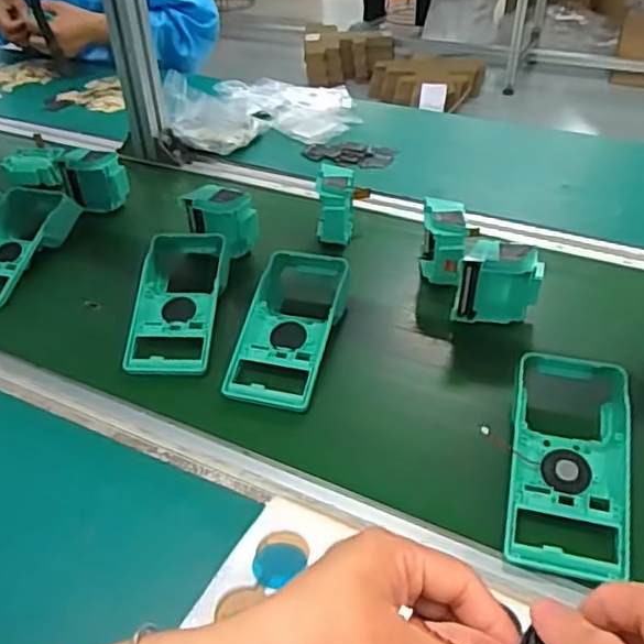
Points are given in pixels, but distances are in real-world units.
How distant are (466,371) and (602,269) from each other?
24.9cm

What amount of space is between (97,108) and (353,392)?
2.901ft

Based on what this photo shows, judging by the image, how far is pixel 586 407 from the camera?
57.9 centimetres

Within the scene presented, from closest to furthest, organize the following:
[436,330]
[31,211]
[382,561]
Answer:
[382,561] → [436,330] → [31,211]

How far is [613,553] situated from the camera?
18.61 inches

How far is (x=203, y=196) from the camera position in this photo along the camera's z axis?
77.5 centimetres

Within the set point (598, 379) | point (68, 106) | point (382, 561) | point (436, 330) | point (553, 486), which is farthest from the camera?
point (68, 106)

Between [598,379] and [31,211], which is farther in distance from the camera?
[31,211]

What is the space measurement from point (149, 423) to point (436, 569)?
366mm

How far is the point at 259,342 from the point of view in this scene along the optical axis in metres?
0.642

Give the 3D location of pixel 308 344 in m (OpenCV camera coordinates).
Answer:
(-0.013, 0.021, 0.641)

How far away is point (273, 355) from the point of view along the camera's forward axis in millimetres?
633

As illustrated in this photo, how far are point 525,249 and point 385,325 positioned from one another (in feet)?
0.512

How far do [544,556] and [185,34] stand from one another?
1.274m

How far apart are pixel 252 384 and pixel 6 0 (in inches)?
46.17

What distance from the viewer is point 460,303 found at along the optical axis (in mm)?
688

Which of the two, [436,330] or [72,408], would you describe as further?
[436,330]

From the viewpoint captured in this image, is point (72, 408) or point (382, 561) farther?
point (72, 408)

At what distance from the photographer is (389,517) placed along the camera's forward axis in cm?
50.7

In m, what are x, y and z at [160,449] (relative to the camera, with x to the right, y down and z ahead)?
(-0.138, 0.108, 0.561)

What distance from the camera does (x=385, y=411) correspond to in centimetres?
61.8

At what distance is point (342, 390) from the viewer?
0.634 meters

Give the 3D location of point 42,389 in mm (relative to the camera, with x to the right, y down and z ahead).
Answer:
(-265, 63, 620)
